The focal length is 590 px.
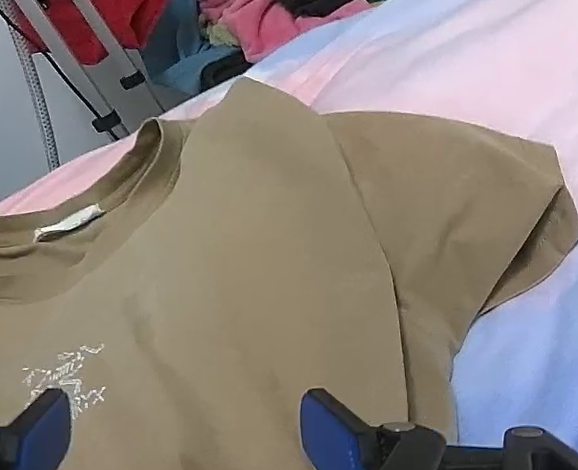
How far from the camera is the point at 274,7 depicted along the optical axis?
110.3 centimetres

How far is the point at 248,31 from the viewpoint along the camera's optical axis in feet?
3.682

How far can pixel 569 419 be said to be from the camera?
6.82 inches

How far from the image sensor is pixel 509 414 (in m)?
0.187

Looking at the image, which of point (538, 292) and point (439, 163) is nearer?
point (538, 292)

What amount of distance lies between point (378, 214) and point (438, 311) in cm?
5.7

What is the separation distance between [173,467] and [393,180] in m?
0.163

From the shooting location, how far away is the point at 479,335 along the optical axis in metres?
0.221

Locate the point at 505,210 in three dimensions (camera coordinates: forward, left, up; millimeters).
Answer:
(245, -95, 11)

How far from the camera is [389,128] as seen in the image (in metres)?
0.301

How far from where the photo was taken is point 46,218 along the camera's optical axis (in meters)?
0.404

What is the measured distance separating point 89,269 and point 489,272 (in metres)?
0.259

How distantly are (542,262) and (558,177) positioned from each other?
0.047 metres

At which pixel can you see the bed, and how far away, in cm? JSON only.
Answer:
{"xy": [568, 104], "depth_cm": 29.7}

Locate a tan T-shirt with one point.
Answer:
(214, 309)

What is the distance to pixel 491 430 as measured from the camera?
186 millimetres

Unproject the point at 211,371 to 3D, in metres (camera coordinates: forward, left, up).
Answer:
(0.250, 0.033, -0.060)

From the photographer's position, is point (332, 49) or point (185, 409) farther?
point (332, 49)

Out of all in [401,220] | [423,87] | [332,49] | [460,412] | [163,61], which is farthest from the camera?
[163,61]
